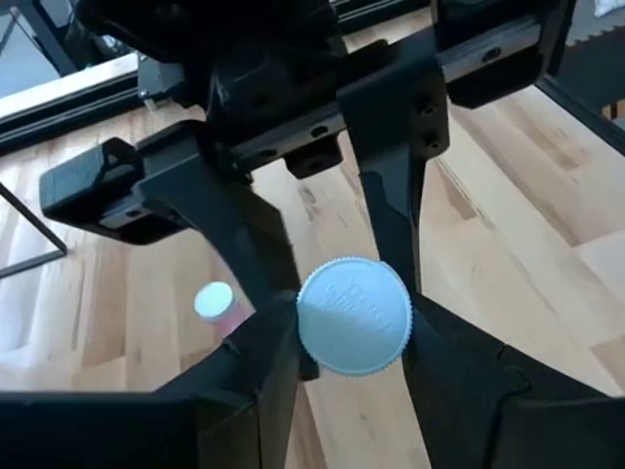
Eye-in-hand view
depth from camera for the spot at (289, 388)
Somewhere near 8.3 centimetres.
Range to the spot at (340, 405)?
Looks like 27.6 centimetres.
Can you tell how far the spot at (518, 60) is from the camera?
14.2 centimetres.
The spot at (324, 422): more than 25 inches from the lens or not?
no
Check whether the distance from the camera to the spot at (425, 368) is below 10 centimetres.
yes
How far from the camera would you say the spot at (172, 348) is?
33.2 centimetres or so.
